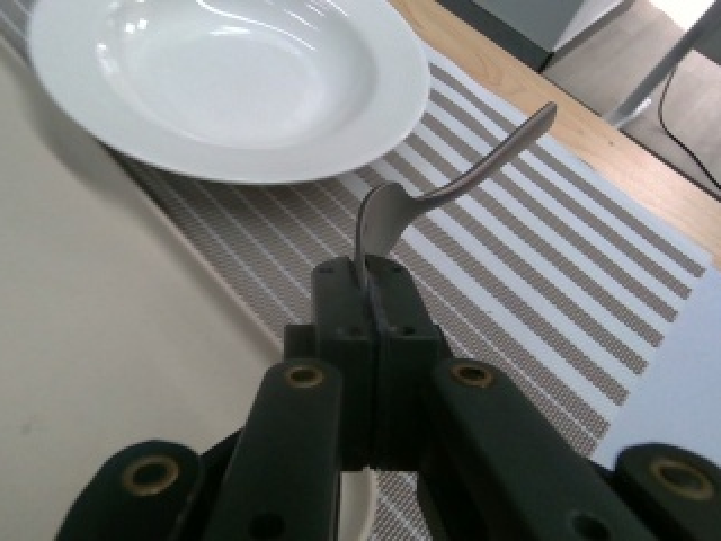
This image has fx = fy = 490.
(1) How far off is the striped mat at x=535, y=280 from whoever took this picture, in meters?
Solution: 0.266 meters.
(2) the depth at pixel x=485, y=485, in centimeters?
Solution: 5.7 centimeters, roughly.
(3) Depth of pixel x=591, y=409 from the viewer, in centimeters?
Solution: Around 23.4 centimeters.
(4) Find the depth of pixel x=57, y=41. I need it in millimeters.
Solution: The depth is 224 millimeters.
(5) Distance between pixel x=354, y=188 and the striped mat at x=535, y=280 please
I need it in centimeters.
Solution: Roughly 10.6 centimeters in a straight line.
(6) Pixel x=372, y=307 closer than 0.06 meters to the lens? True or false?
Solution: False.
